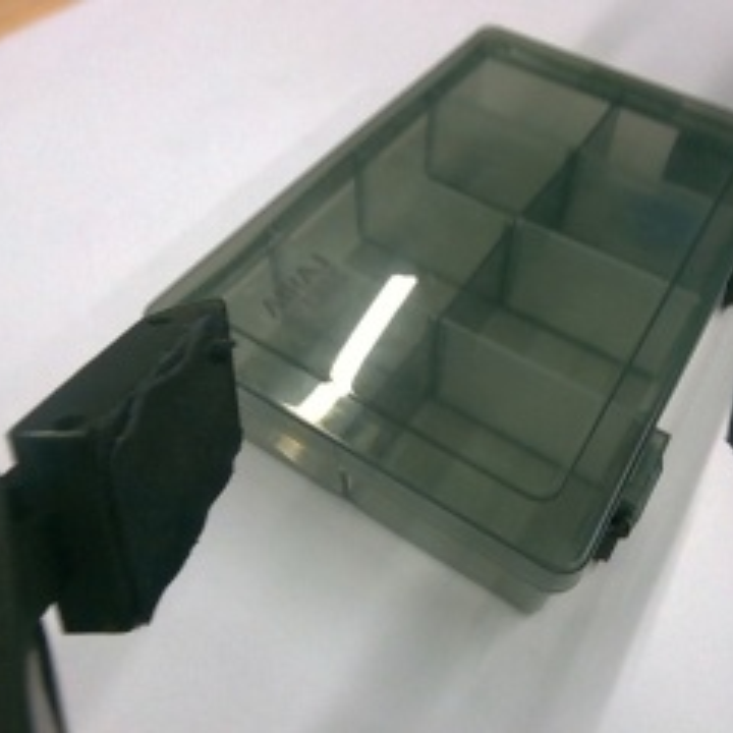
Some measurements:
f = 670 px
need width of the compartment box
About 0.136 meters.
